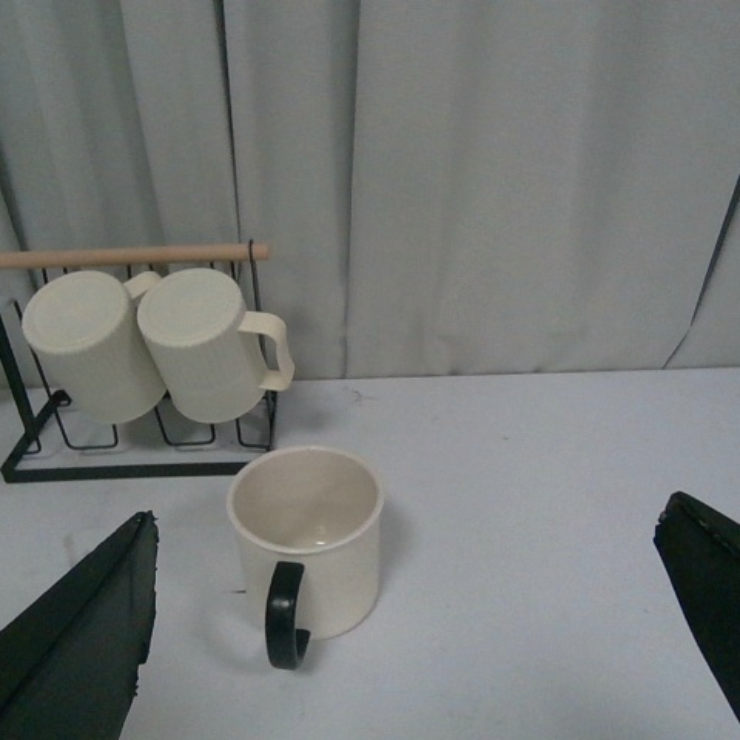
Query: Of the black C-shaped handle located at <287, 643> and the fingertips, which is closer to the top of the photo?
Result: The fingertips.
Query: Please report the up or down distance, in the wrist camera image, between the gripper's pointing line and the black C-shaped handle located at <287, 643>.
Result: Down: 21.1 cm.
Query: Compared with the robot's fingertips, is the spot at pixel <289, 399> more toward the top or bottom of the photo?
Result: Top.
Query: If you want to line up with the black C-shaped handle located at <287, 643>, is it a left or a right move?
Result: Left.
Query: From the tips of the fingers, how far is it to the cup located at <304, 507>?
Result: 33.5 cm.
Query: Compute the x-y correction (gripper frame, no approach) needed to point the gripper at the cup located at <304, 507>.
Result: Left: 2.9 cm and down: 22.3 cm.
